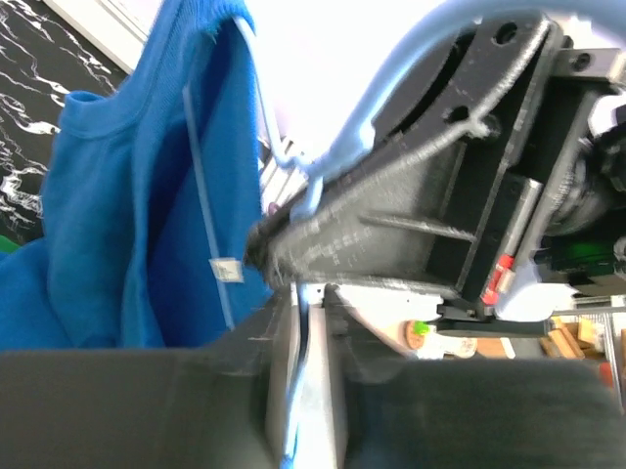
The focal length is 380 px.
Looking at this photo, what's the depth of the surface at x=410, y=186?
It's 13.7 cm away.
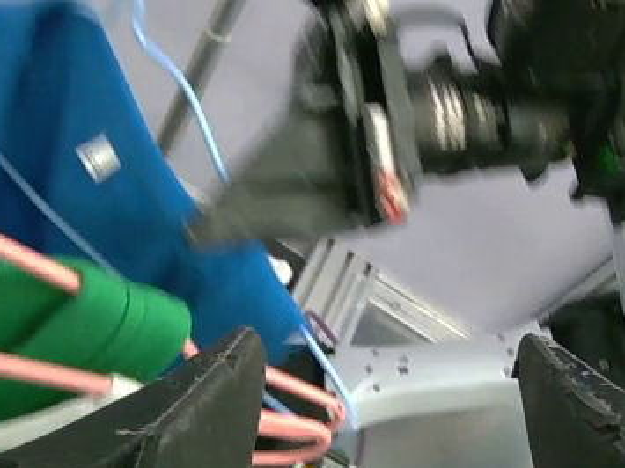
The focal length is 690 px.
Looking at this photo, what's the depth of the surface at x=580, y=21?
It's 30.4 cm away.
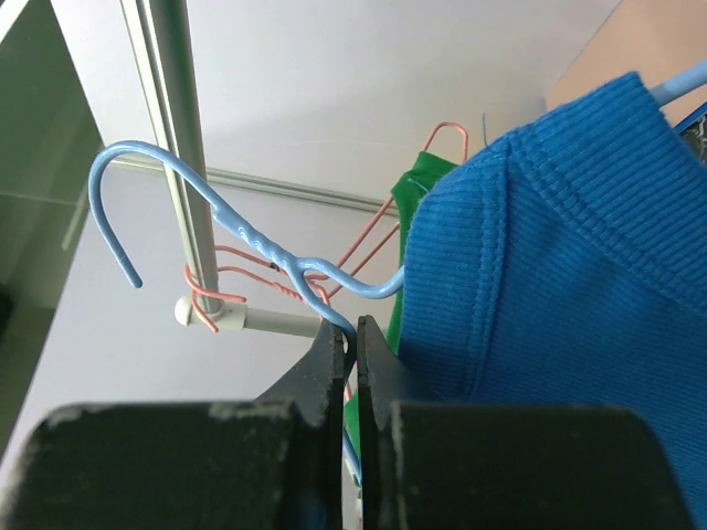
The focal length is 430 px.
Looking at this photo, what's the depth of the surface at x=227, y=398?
It's 90.3 cm away.
